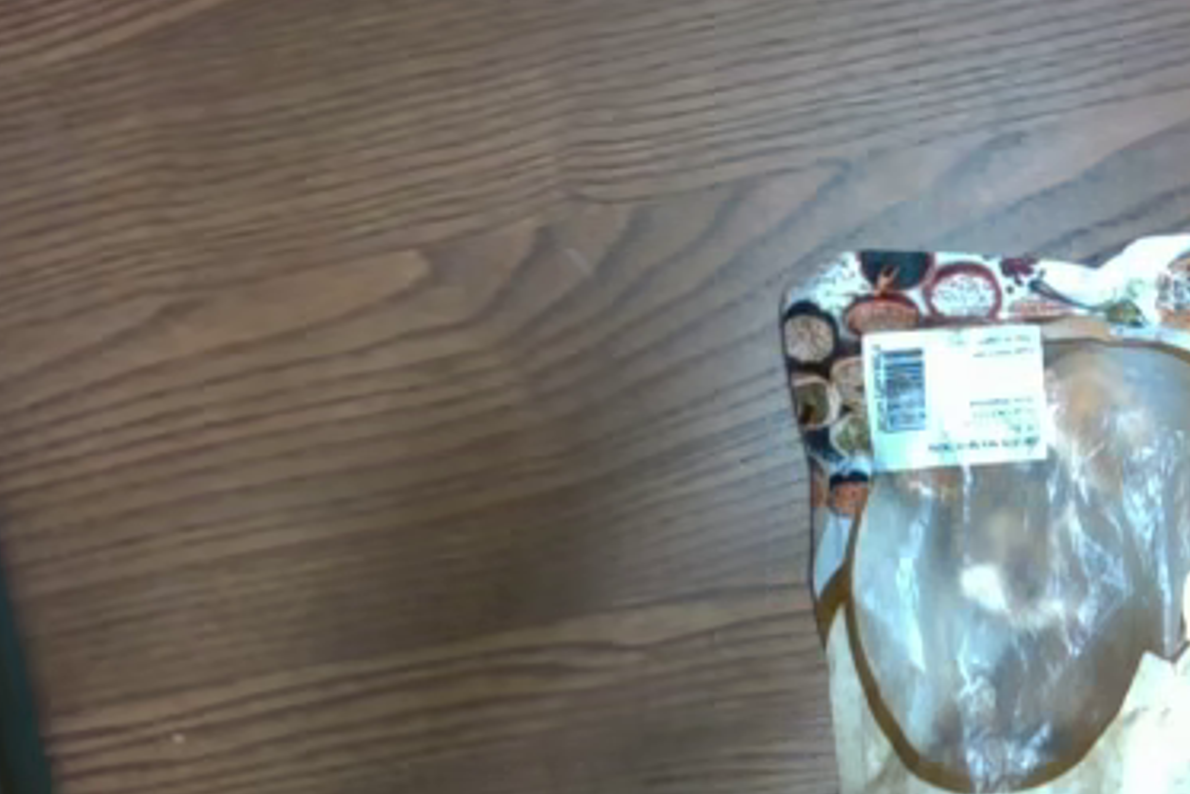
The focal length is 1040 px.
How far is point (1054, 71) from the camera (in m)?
0.311
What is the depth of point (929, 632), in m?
0.302
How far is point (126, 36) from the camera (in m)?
0.317
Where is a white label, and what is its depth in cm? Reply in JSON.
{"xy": [952, 377], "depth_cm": 28.6}
